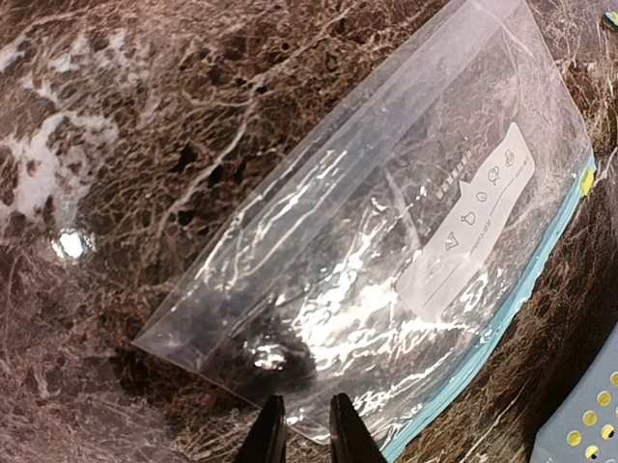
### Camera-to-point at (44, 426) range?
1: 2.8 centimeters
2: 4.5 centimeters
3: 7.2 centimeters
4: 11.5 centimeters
3: 7.2 centimeters

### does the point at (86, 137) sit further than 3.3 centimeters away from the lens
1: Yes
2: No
1: Yes

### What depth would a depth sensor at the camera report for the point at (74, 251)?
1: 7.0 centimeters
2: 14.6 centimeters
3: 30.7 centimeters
1: 7.0 centimeters

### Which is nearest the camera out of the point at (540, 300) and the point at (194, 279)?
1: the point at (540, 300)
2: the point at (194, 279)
2: the point at (194, 279)

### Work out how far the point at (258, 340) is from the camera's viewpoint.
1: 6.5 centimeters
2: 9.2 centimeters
2: 9.2 centimeters

